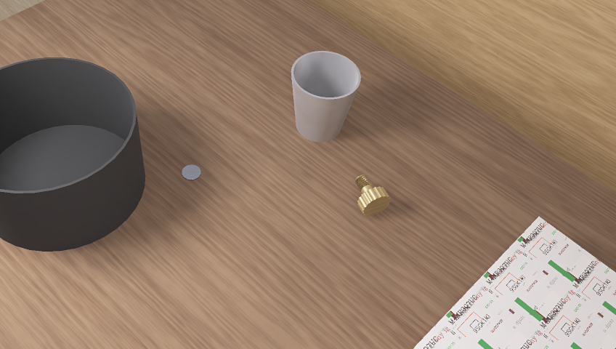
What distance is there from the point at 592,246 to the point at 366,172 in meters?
0.30

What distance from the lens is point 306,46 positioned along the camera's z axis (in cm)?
96.3

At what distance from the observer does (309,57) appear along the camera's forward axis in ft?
2.66

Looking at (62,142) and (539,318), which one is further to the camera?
(62,142)

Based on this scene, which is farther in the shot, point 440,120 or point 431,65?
point 431,65

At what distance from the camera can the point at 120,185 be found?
688 mm

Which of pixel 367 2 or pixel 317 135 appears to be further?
pixel 367 2

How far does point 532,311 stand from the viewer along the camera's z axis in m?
0.66

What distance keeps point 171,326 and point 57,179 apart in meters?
0.25

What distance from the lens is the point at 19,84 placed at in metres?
0.74

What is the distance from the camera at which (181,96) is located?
872 millimetres

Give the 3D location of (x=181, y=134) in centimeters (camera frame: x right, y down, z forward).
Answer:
(-16.9, -5.4, 82.9)

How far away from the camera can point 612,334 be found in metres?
0.65

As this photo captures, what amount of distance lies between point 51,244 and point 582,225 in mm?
644

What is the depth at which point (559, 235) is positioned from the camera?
0.72 m

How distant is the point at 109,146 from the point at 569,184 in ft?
2.00

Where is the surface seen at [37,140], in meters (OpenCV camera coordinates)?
(-0.346, -0.043, 0.795)
